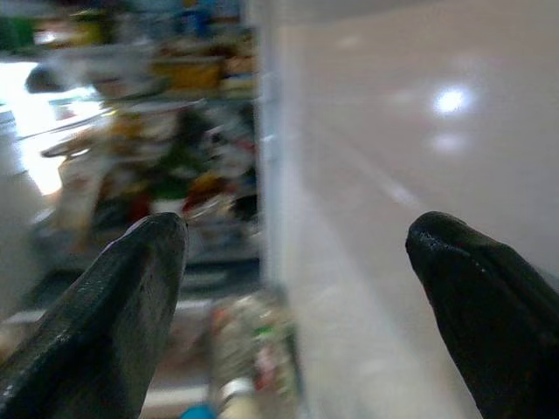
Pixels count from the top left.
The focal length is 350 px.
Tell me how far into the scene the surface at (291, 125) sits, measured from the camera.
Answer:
40.7 centimetres
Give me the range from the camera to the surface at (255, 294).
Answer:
54.8 centimetres
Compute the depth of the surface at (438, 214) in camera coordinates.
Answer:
9.6 centimetres
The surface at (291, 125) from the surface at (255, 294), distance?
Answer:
27.4 centimetres
